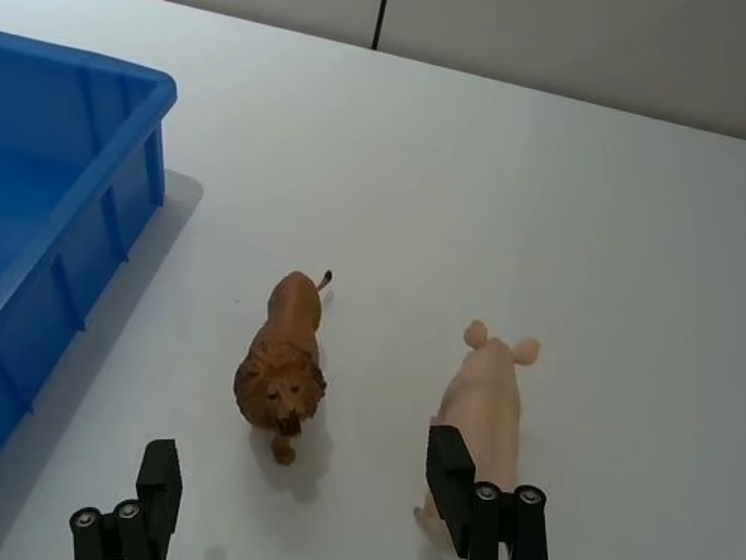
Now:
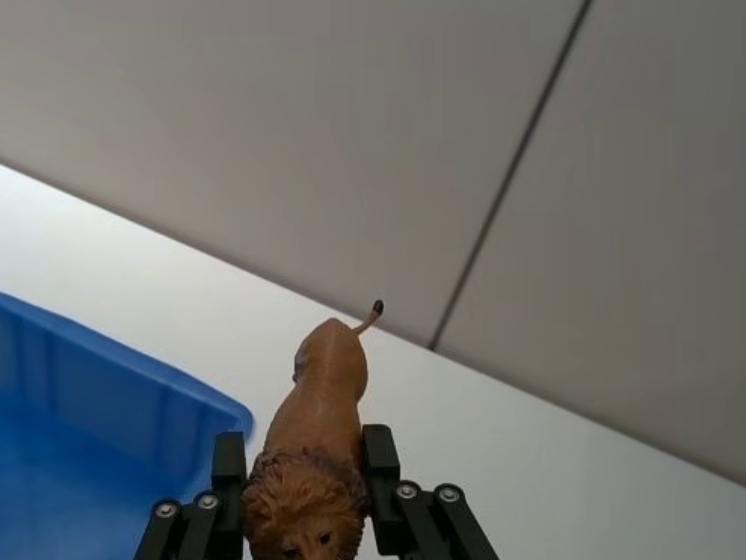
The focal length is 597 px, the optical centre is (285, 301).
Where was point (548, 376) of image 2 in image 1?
[493, 53]
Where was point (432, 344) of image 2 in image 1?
[374, 44]
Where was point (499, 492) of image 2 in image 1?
[443, 156]
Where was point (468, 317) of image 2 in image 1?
[405, 3]
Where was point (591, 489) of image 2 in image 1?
[535, 145]
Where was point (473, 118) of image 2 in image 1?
out of view
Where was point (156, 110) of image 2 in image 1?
out of view
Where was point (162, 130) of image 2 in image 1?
out of view
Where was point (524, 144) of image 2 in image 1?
out of view
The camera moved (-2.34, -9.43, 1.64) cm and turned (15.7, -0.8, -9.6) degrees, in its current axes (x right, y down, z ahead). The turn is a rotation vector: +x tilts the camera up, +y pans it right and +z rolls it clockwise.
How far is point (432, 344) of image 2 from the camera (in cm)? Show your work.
Match in image 1: (374, 44)
Lens distortion: small
Corrected for the turn = (374, 44) rotated by (-15.7, 0.8, 9.6) degrees = (402, 238)
Shift in y = 238 - 344 = -106 px
Pixels from centre = 238 - 301 = -63 px
Depth = (focal length * move down - pixels from centre * move ahead) / shift = (597 * (-9.43) - (-63) * 1.64) / (-106) = (-5629.71 - (-103.32)) / (-106) = -5526.39 / (-106) = 52.1 cm
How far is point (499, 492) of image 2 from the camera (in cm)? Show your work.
Match in image 1: (443, 156)
Lens distortion: small
Corrected for the turn = (443, 156) rotated by (-15.7, 0.8, 9.6) degrees = (456, 350)
Shift in y = 350 - 492 = -142 px
Pixels from centre = 350 - 301 = 49 px
Depth = (focal length * move down - pixels from centre * move ahead) / shift = (597 * (-9.43) - 49 * 1.64) / (-142) = (-5629.71 - 80.36) / (-142) = -5710.07 / (-142) = 40.2 cm
